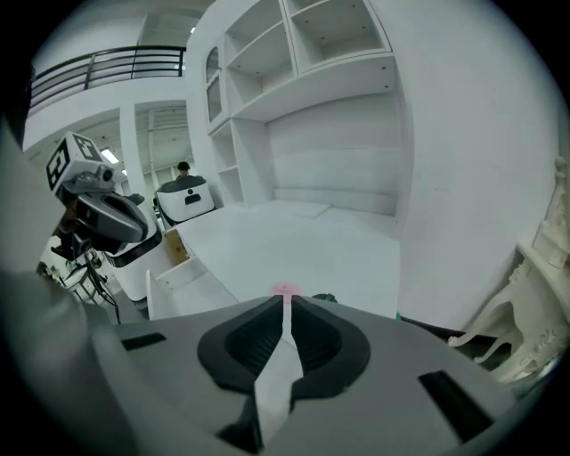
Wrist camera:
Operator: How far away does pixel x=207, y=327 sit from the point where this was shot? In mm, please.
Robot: Approx. 51 millimeters.
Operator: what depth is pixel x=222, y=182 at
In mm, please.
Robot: Approx. 852 millimeters.
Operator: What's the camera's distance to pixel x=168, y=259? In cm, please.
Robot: Approx. 101.4 centimeters.
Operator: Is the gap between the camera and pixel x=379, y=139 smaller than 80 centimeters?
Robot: Yes.
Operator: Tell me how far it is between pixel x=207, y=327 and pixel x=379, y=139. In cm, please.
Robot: Approx. 68.2 centimeters.
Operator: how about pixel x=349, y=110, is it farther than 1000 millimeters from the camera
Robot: No.
